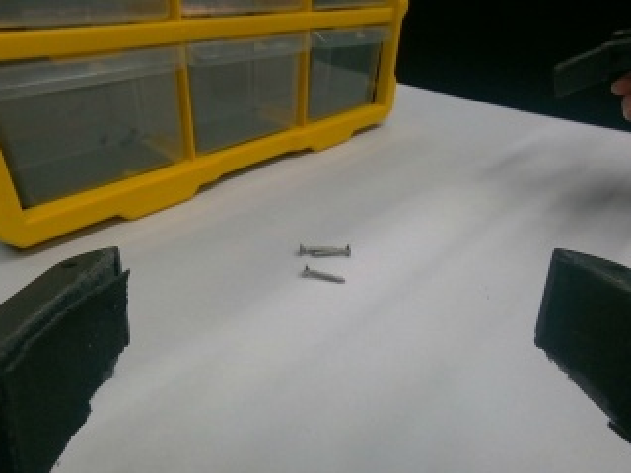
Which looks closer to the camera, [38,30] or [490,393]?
[490,393]

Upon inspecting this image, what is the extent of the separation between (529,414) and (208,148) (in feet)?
0.868

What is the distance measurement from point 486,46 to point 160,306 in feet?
1.740

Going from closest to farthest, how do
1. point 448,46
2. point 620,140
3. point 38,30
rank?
point 38,30 < point 620,140 < point 448,46

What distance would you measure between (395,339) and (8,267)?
219 millimetres

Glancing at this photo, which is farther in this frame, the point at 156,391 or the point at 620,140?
the point at 620,140

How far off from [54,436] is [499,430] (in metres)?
0.163

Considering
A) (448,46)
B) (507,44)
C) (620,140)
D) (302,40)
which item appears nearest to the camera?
(302,40)

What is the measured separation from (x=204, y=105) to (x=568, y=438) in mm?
286

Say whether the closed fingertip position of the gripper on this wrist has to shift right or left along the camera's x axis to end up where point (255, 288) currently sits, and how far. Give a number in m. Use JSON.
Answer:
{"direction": "left", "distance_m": 0.037}

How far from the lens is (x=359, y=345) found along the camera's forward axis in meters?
0.205

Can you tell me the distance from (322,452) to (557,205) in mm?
279

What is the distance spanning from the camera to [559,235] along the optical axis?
305 millimetres

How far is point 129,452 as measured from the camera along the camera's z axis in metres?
0.152

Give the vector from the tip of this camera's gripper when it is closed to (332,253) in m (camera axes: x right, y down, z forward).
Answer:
(0.006, 0.003, 0.152)

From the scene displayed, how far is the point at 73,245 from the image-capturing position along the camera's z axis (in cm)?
25.7

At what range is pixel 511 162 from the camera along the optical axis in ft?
1.339

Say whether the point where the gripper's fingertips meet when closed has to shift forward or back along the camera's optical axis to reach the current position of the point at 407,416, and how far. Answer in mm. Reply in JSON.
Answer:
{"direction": "forward", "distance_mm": 61}

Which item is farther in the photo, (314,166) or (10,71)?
(314,166)

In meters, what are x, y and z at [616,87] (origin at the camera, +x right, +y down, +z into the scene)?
(0.234, -0.116, 0.343)

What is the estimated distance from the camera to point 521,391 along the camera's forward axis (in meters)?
0.190

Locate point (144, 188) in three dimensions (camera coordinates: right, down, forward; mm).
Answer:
(-115, -33, 283)

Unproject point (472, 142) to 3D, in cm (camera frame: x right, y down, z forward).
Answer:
(16.1, -9.7, 45.0)

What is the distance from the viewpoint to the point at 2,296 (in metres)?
0.215

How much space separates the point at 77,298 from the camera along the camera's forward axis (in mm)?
70

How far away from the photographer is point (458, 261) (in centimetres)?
27.0

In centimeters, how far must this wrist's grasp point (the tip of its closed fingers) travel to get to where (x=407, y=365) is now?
10.5
